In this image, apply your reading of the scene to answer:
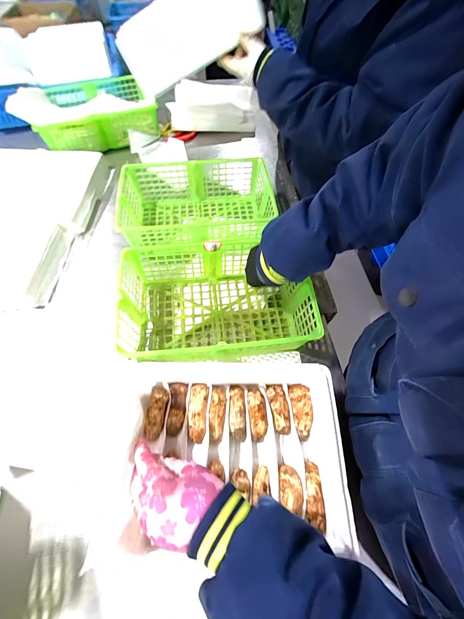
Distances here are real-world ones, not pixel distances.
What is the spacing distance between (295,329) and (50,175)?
790 millimetres

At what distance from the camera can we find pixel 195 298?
1.874ft

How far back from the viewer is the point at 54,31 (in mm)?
851

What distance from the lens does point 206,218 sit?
68.6 cm

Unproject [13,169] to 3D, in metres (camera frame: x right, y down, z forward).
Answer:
(-0.607, -0.389, 0.745)

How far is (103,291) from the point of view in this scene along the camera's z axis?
0.598 metres

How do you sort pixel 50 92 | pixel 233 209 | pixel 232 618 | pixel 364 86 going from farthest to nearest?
1. pixel 50 92
2. pixel 233 209
3. pixel 364 86
4. pixel 232 618

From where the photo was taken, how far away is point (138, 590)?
1.221 ft

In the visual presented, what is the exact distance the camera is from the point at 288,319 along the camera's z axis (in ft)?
1.855

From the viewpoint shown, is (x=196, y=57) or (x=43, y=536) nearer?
(x=43, y=536)

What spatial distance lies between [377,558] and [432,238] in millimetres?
469

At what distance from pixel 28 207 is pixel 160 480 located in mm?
866

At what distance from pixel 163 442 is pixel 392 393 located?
0.992 feet

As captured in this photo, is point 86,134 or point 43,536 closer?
point 43,536

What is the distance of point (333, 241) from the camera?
1.261ft

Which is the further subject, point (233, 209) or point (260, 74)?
point (233, 209)

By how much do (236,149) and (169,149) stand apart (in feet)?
0.686

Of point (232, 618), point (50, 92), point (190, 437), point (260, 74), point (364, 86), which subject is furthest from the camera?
point (50, 92)

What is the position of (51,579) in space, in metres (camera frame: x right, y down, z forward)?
(-0.251, 0.377, 0.374)

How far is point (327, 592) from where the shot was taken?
0.650 ft

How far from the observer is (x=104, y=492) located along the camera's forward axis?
0.442 meters

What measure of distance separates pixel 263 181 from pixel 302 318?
1.214 feet

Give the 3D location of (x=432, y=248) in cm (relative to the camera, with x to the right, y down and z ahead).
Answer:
(13.3, -4.0, 17.7)
